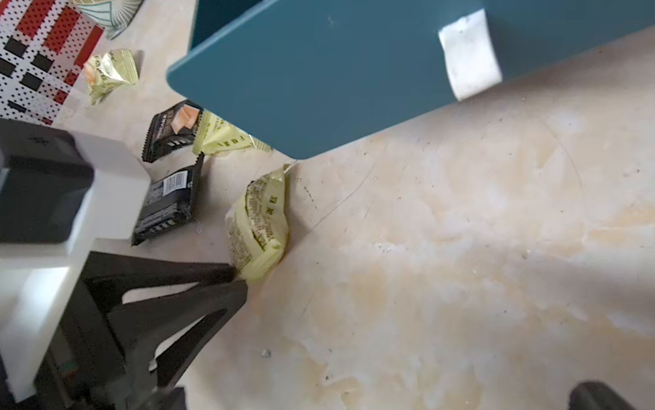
Estimate the real-world distance between the spot at column 361, row 276 and the spot at column 482, row 269. Give it in centimetres. Round it. Return JSON.
Answer:
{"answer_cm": 7}
Estimate the real-world distance between the spot at column 493, row 136 and the spot at column 295, row 362. Give it in centimetres. Round it. Return JSON.
Answer:
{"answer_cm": 17}
Estimate the real-world distance between the spot at column 295, row 69 and the spot at column 11, row 108. Give it in centimetres. Round it. Return JSON.
Answer:
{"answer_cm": 68}
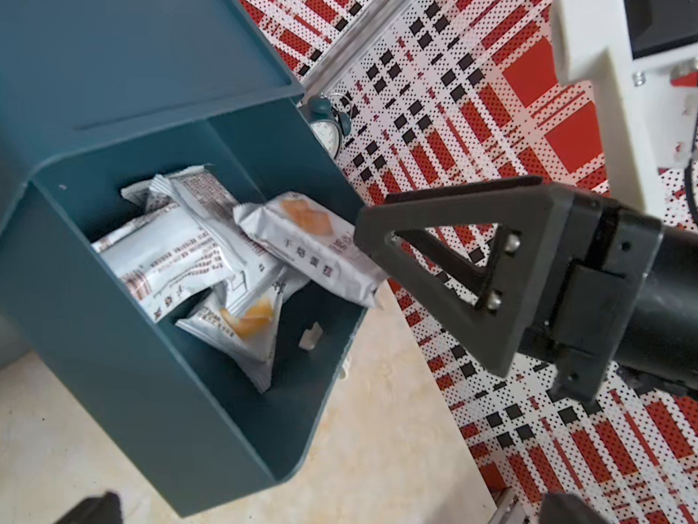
Estimate the real-world distance between the spot at column 239, row 159 and the spot at column 22, row 199. Give it in centimetres. Round it. Return JSON.
Answer:
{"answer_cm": 19}
Estimate the real-world distance between the spot at column 180, row 213 and the spot at column 205, row 422. Give it in centimetres. Round it. Return JSON.
Answer:
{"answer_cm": 9}
Estimate the real-world distance between the spot at column 253, row 279 and the spot at column 25, row 163. Give it in centimetres. Round it. Return JSON.
Answer:
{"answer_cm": 11}
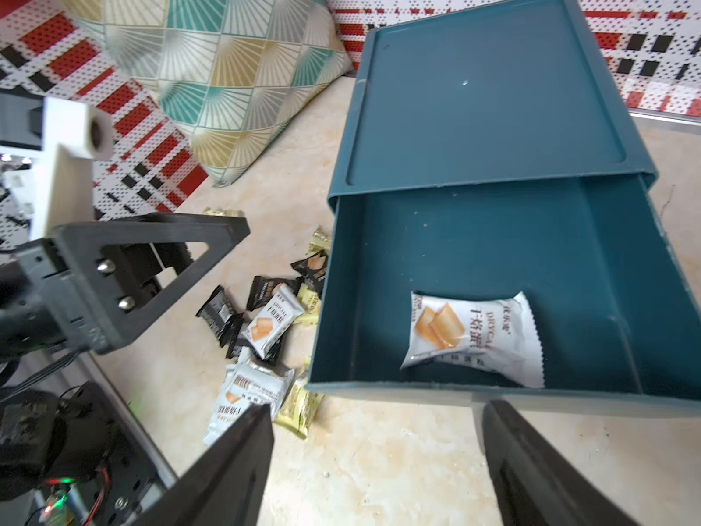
Estimate the real-world distance between the spot at column 664, row 110 and the spot at column 231, row 293. Give it in centimetres. Round it. Return JSON.
Answer:
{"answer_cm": 74}
Estimate the real-world distance between the spot at column 181, row 186 and the spot at column 184, row 487. Give it in centimetres. Round it. Return JSON.
Answer:
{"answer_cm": 74}
Estimate the real-world distance between the spot at column 636, row 304 and the spot at column 141, row 280. Give it in centimetres. Round it. Return JSON.
Answer:
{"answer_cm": 29}
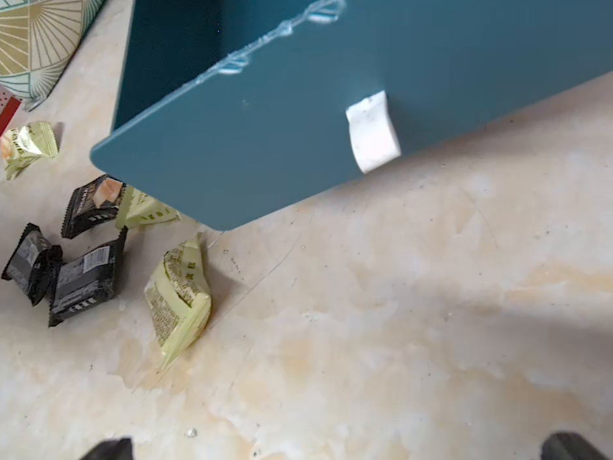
Estimate the real-world distance between the spot at column 382, row 302 and the spot at column 196, row 402. Give it in centimetres. Round it. Return JSON.
Answer:
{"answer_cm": 13}
Estimate the real-world distance between the spot at column 520, row 239 and the spot at column 311, row 296. Give it in centimetres. Round it. Return JSON.
Answer:
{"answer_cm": 12}
Estimate the real-world distance between the spot at column 280, row 42 and the spot at column 1, row 337. Give it in centimetres. Round it. Return JSON.
Answer:
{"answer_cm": 42}
